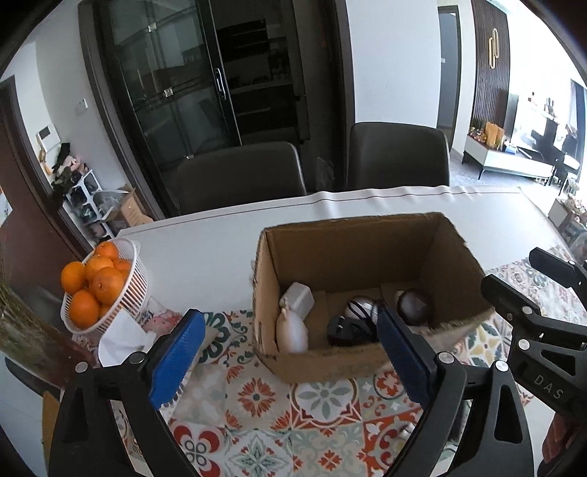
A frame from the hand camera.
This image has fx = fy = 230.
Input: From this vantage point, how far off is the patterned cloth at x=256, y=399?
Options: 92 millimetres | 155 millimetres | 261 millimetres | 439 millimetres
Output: 261 millimetres
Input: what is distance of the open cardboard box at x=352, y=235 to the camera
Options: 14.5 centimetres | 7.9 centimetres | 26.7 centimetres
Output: 26.7 centimetres
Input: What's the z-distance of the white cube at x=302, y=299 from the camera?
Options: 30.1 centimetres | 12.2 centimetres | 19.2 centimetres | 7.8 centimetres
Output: 30.1 centimetres
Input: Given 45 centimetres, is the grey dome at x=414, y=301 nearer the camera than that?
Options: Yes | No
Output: Yes
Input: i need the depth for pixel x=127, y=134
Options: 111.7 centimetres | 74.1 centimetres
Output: 111.7 centimetres
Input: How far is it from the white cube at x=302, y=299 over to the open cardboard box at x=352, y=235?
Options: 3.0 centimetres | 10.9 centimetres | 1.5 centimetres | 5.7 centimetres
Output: 10.9 centimetres
